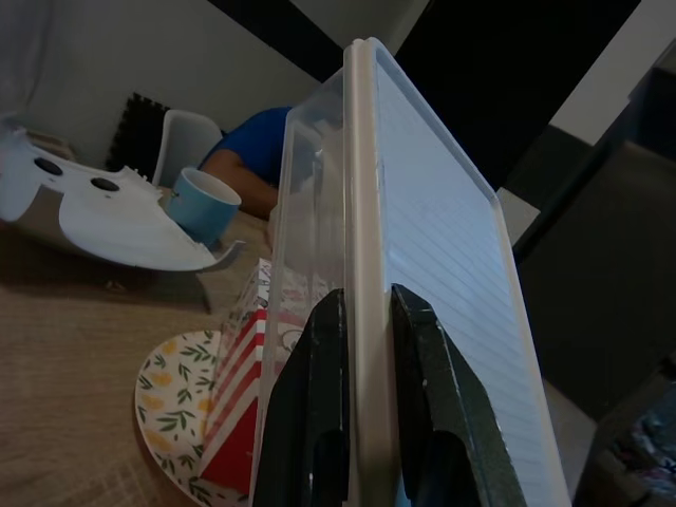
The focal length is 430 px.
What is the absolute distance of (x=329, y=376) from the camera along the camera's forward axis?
0.076 metres

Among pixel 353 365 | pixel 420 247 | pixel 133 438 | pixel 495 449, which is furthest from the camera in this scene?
pixel 133 438

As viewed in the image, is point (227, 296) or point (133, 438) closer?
point (133, 438)

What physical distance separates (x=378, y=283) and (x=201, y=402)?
27.1 centimetres

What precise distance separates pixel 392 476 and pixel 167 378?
0.947 feet

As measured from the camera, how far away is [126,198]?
53.8 centimetres

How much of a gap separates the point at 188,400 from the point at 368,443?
0.913 ft

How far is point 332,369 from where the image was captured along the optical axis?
77mm

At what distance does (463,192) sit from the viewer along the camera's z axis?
238mm

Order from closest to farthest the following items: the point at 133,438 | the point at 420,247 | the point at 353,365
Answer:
1. the point at 353,365
2. the point at 420,247
3. the point at 133,438

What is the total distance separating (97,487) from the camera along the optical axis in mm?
234

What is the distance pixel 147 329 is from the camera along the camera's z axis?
0.372 metres

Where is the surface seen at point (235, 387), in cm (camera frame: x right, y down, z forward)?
(-7.1, 9.2, 29.5)

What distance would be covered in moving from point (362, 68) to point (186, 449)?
0.260 meters

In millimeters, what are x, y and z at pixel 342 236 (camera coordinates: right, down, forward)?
(1, -6, 136)

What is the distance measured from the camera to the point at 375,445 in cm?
8.2

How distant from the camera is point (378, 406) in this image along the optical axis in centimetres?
8.7

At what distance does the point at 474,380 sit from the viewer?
0.075 m

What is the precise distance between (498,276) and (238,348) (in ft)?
0.660

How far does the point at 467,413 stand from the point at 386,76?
0.163m

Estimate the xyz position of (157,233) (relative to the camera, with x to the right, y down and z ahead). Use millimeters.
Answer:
(-212, -24, 503)

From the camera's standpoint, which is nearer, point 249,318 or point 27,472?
point 27,472
